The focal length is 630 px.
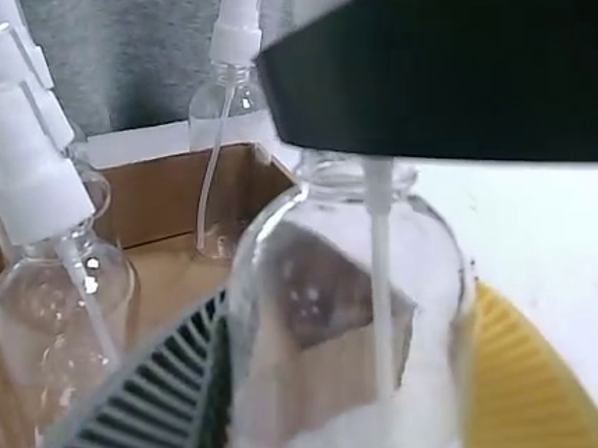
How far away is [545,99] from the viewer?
5.8cm

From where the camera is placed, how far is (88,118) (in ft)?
1.643

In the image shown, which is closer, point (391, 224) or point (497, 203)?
point (391, 224)

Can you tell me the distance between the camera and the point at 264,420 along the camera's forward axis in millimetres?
111

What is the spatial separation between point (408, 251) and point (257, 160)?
0.285 m

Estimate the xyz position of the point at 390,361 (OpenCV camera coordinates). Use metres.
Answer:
(0.015, 0.022, 0.101)

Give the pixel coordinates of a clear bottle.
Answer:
(338,253)

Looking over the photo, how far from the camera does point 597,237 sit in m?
0.399

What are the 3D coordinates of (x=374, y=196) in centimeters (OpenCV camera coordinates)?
(1.2, -0.4, 9.8)

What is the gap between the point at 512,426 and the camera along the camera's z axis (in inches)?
3.54

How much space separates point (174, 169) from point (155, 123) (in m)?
0.179

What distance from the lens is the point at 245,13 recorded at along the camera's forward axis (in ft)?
1.039

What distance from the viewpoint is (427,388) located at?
10.3 centimetres

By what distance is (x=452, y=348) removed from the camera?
0.104 meters

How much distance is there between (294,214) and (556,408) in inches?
1.98

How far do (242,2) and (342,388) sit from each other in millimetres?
256

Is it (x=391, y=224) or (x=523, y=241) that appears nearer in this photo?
(x=391, y=224)

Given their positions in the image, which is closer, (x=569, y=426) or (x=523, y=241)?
(x=569, y=426)
